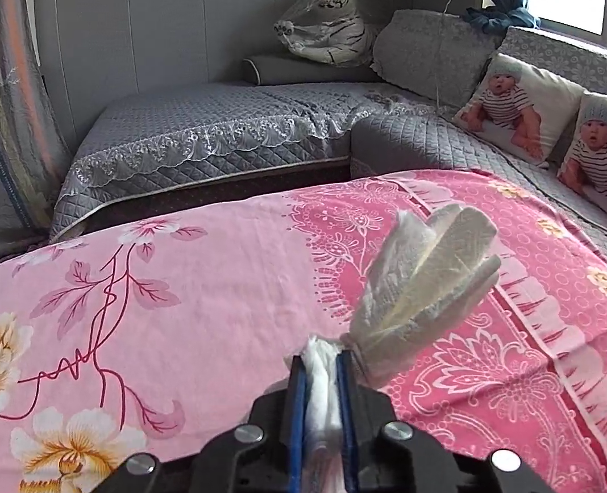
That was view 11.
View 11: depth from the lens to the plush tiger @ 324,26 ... 161 cm
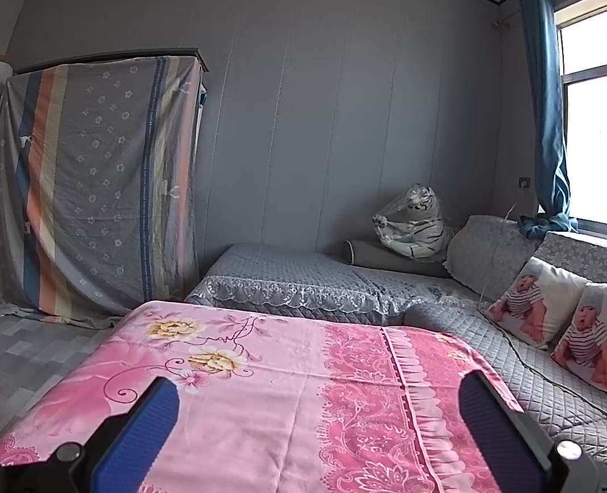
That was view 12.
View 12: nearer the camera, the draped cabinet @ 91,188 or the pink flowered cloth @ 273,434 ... the pink flowered cloth
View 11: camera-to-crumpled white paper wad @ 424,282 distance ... 13 cm
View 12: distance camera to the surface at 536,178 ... 175 cm
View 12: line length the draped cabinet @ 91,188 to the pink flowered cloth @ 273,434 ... 195 cm
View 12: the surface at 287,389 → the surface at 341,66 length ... 242 cm
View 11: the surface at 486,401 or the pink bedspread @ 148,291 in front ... the surface at 486,401
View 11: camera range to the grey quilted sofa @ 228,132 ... 102 cm
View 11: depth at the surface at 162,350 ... 20 cm
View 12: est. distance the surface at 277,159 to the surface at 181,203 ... 79 cm
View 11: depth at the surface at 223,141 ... 102 cm
